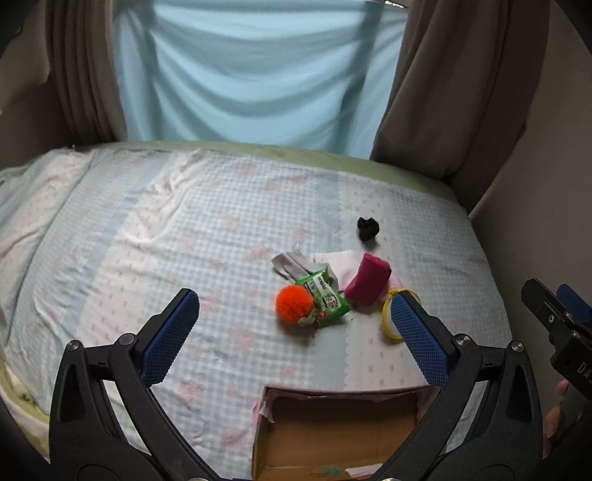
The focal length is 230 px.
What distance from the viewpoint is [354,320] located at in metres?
0.437

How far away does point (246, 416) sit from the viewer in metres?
0.289

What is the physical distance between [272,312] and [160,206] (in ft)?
1.372

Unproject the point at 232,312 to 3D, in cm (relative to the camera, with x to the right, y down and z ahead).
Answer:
(-12.7, 17.0, 41.6)

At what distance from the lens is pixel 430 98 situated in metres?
0.586

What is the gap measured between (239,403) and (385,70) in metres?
1.125

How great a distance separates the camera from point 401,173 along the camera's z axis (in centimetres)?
78.6

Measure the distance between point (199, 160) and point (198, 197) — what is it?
166mm

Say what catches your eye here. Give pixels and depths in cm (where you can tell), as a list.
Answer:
- black scrunchie (367, 228): 54.8 cm
- magenta pouch (368, 283): 43.5 cm
- blue-and-pink checked sheet (185, 229): 51.8 cm
- green tissue pack (326, 299): 42.4 cm
- open cardboard box (340, 433)
- orange pom-pom (294, 304): 39.2 cm

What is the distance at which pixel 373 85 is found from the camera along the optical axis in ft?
2.533

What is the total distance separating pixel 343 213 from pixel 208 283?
0.393m

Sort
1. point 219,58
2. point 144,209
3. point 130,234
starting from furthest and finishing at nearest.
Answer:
point 219,58 > point 144,209 > point 130,234

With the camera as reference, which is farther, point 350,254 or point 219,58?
point 219,58

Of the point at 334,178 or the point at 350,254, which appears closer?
the point at 350,254

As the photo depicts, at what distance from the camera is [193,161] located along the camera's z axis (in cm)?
67.0

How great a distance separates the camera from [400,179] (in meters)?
0.761

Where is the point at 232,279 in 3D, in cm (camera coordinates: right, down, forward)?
(-13.5, 11.3, 46.1)

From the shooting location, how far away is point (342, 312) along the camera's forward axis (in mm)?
421
